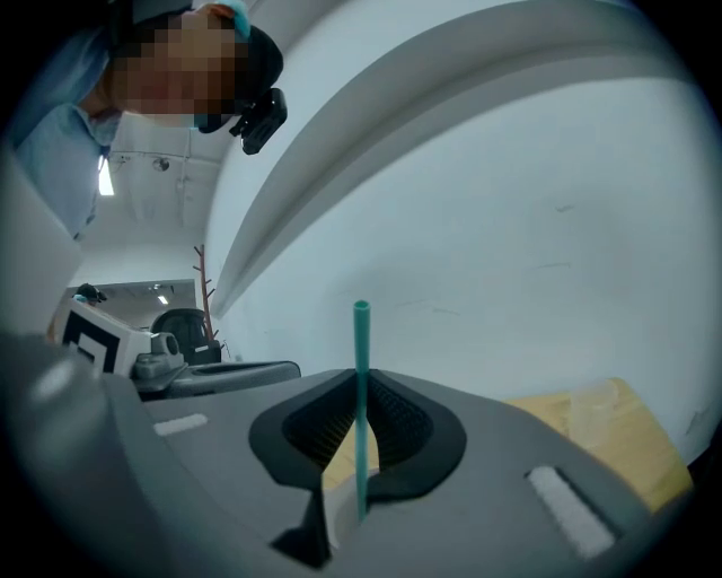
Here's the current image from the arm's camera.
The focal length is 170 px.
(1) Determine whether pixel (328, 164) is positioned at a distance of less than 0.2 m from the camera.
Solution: No.
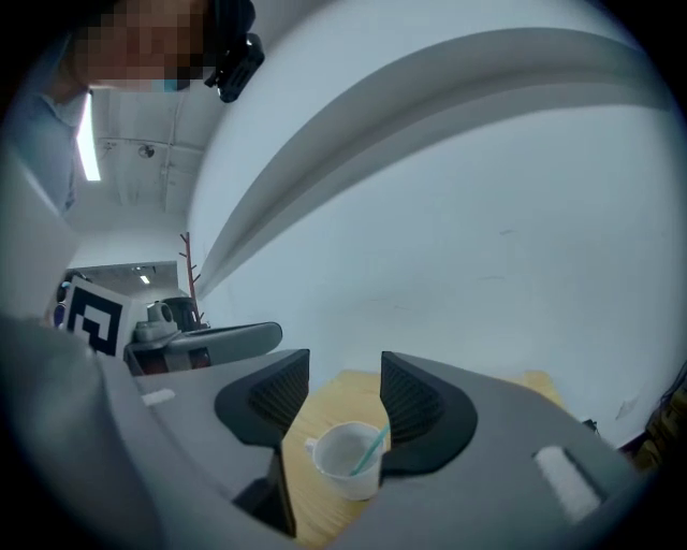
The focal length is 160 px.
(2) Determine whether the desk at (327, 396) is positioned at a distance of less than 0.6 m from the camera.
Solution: Yes.
